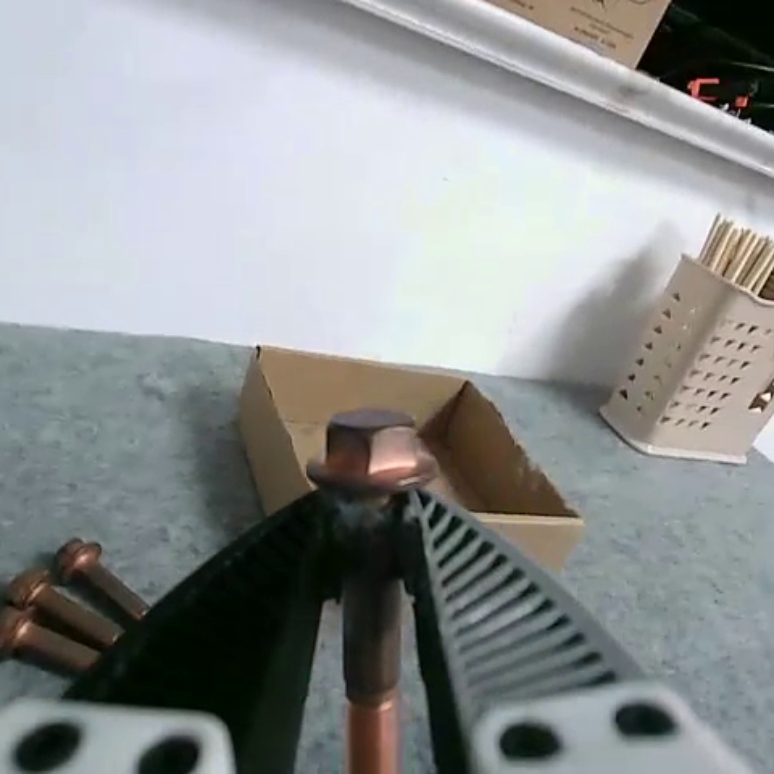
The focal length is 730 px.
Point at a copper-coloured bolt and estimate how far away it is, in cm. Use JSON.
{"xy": [76, 557], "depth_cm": 30.3}
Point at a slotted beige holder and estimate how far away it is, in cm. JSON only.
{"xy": [721, 355], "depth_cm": 61.3}
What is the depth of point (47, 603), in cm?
28.2
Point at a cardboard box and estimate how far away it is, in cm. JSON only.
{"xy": [294, 391], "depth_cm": 46.1}
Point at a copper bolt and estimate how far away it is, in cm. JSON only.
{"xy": [29, 589], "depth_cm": 28.0}
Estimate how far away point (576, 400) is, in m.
0.715
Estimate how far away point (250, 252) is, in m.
0.523
